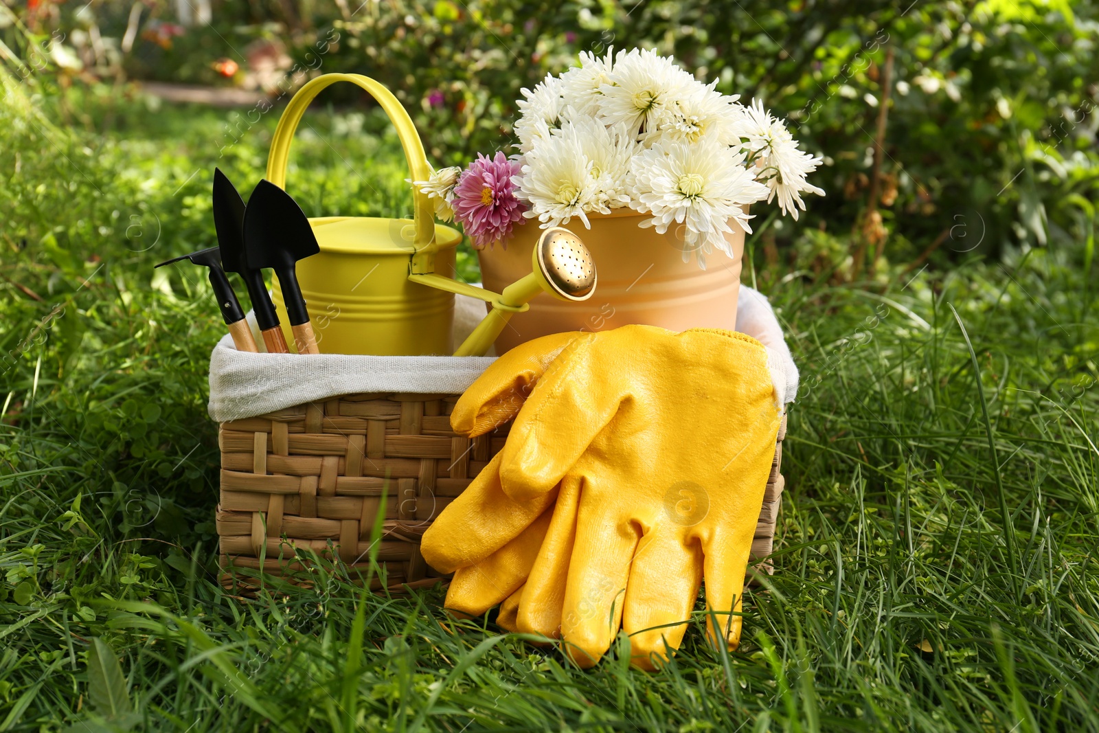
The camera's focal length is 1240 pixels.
[INFO] camera depth of the wicker basket at (x=349, y=477): 83 cm
[INFO] the white fabric liner at (x=415, y=373) distance from viewpoint: 82 cm
[INFO] range to the surface at (x=262, y=543): 84 cm
[INFO] measured depth of the terracotta flower pot at (x=624, y=280): 82 cm
[INFO] measured distance the yellow watering can at (x=404, y=262) to the wicker basket at (x=349, y=477): 15 cm
[INFO] camera range to the garden trowel at (x=240, y=263): 82 cm
[INFO] lens-to-yellow watering can at (x=404, y=262) distance: 85 cm
[INFO] sensor-to-pair of yellow gloves at (x=613, y=487) distance: 80 cm
